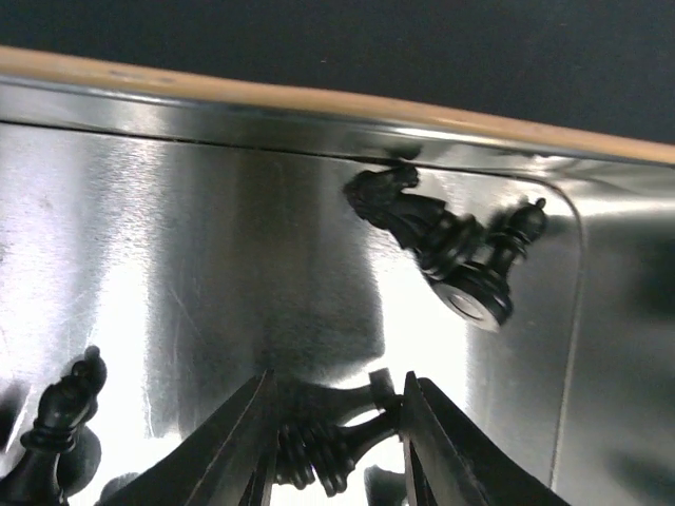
<question>Please report the distance between the lens and the surface at (164, 311).
1) 148 millimetres
2) 99 millimetres</question>
<answer>2</answer>
<question>What's the distance to the surface at (315, 264) from the camera position?
1) 199 millimetres
2) 377 millimetres
3) 105 millimetres
4) 55 millimetres</question>
<answer>3</answer>
<question>Report the depth value at the surface at (447, 442).
1) 61 millimetres
2) 42 millimetres</question>
<answer>1</answer>
